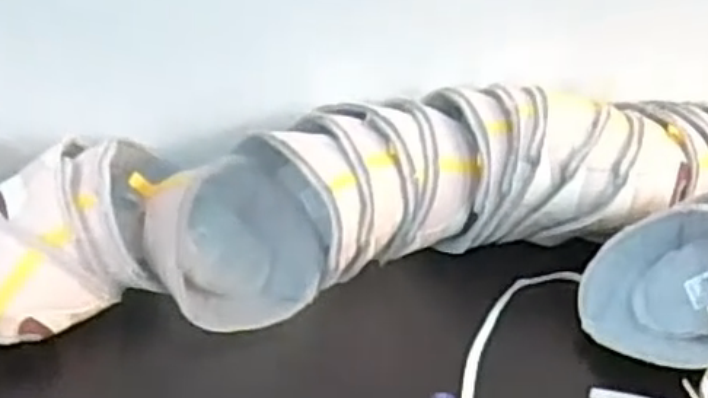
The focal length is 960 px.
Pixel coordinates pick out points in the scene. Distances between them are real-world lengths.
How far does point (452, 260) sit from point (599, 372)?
15.3 cm

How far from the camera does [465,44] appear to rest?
0.972m

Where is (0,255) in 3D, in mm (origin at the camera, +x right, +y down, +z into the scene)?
(-215, 36, 599)

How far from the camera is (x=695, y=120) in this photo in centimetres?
71.2

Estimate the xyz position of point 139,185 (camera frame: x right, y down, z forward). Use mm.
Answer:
(-146, -8, 668)

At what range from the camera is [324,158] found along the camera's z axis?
663 mm

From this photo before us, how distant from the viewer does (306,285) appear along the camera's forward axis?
0.659 m

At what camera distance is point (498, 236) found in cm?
69.3

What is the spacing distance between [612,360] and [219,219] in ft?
0.957

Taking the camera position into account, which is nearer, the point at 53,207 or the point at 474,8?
the point at 53,207

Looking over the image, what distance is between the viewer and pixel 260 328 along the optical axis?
2.072 feet

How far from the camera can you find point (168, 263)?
2.070 feet

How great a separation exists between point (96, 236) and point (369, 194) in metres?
0.180

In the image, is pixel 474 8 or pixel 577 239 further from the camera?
pixel 474 8

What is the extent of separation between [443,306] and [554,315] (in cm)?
7.7

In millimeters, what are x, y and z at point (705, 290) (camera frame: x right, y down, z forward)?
(235, 61, 622)

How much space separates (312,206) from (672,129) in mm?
268

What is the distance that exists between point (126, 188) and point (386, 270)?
19.1 centimetres

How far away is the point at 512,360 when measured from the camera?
60.9 centimetres

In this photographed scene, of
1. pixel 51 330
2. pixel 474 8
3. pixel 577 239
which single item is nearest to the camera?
pixel 51 330

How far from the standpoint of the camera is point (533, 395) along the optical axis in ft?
1.931

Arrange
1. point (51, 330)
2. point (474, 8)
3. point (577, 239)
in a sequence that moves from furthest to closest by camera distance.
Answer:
1. point (474, 8)
2. point (577, 239)
3. point (51, 330)

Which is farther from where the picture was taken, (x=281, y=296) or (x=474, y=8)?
(x=474, y=8)
